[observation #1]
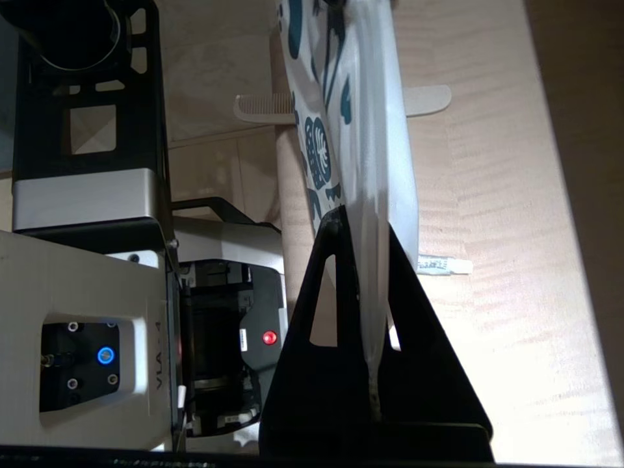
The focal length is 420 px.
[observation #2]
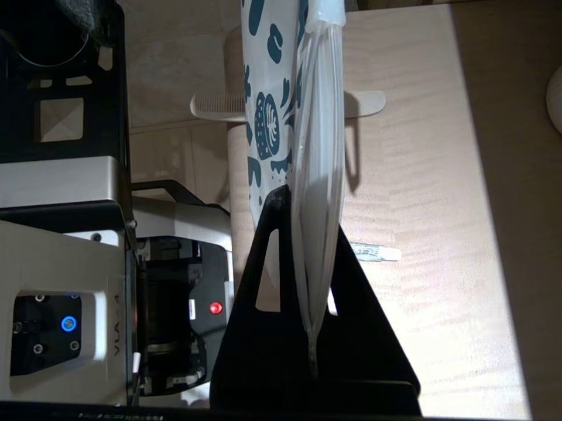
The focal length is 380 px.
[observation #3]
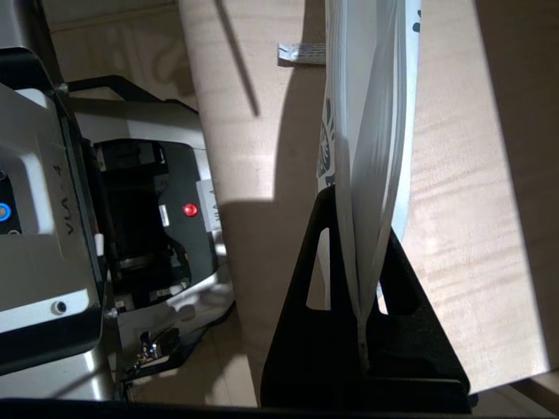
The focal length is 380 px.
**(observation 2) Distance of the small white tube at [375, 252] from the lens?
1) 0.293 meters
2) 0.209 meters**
1

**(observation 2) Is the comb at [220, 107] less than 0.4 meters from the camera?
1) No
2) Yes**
2

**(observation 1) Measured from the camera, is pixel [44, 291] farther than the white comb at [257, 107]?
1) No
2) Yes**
1

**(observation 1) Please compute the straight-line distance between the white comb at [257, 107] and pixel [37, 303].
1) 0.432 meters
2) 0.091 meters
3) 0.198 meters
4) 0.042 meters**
3

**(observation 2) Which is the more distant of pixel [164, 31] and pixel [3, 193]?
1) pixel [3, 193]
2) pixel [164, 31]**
2

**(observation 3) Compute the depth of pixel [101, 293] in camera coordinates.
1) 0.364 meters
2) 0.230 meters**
1

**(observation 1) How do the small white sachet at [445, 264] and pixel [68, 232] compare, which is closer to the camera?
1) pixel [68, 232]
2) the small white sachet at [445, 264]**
2

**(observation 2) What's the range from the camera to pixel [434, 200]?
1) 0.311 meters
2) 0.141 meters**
1

